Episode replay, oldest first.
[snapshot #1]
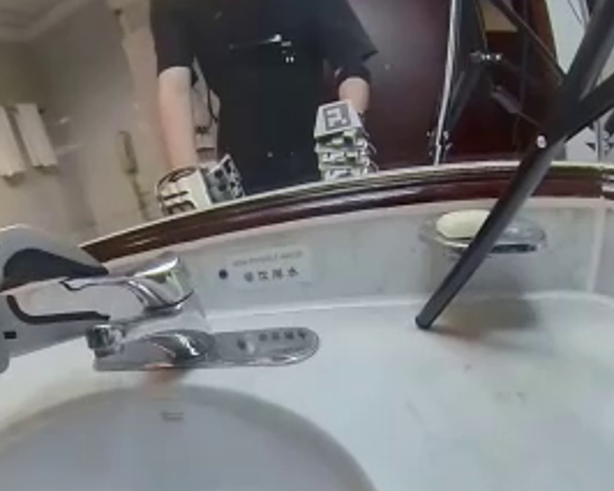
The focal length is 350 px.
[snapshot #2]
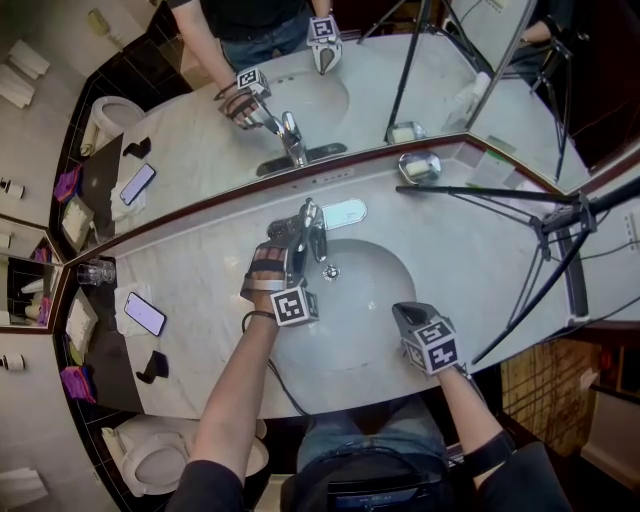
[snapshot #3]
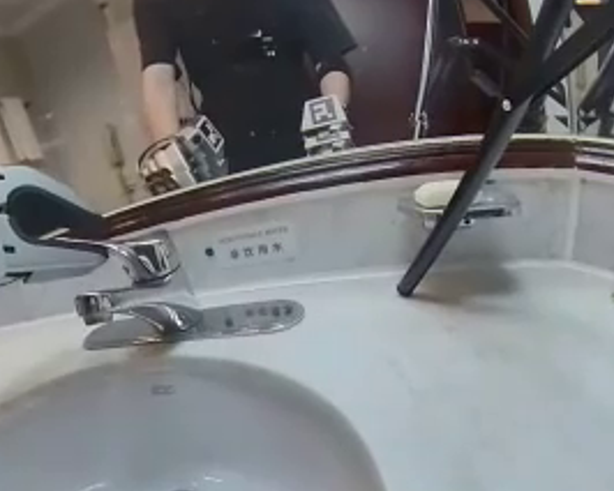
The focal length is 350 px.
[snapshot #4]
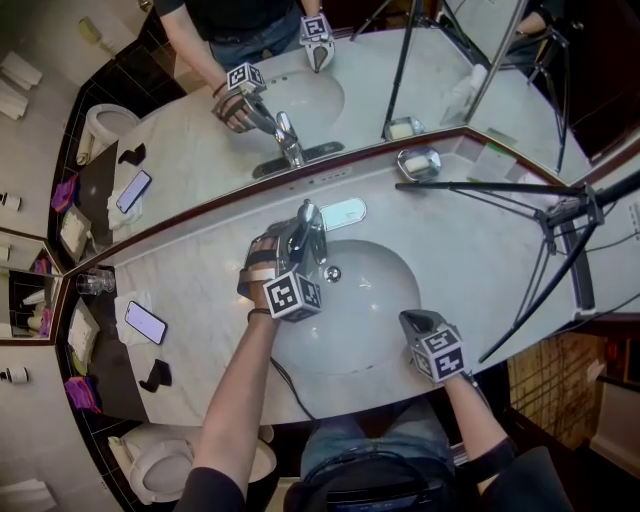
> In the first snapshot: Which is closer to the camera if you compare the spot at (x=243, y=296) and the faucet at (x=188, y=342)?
The faucet at (x=188, y=342) is nearer the lens.
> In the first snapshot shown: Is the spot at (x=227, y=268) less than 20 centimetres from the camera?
No
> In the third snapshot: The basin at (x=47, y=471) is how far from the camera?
About 24.0 centimetres.
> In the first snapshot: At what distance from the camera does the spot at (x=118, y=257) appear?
Roughly 42.3 centimetres from the viewpoint.
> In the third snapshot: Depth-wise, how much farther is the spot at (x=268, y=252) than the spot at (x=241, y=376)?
Around 14.5 centimetres deeper.
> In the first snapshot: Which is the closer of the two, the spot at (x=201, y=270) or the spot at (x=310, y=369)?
The nearer one is the spot at (x=310, y=369).
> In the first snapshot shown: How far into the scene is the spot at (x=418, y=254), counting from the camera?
It's roughly 38.4 centimetres from the lens.
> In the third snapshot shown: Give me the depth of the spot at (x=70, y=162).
Its depth is about 176.2 centimetres.
